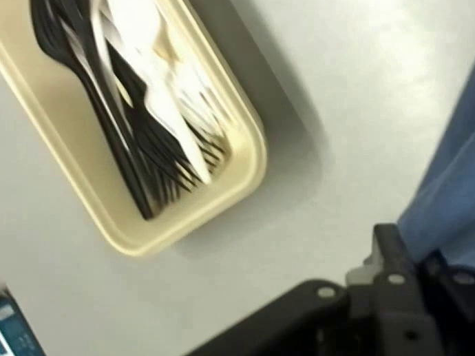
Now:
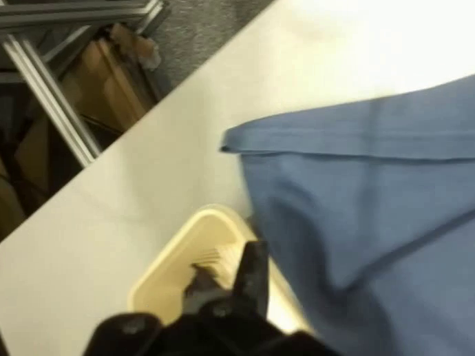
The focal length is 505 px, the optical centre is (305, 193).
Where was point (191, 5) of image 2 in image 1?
out of view
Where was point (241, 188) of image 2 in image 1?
out of view
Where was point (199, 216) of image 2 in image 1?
out of view
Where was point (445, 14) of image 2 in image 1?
out of view
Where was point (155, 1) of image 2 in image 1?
out of view
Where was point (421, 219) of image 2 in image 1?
out of view
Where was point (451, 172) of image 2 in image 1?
out of view
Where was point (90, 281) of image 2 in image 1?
out of view
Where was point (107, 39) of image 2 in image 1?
out of view
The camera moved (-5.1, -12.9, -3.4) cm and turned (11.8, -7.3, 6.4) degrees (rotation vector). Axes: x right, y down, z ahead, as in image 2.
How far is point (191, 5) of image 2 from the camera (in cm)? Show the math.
In image 1: out of view, so can't triangulate
Estimated depth ~ 138.7 cm
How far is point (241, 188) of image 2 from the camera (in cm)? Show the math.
In image 1: out of view, so can't triangulate
Estimated depth ~ 39.0 cm
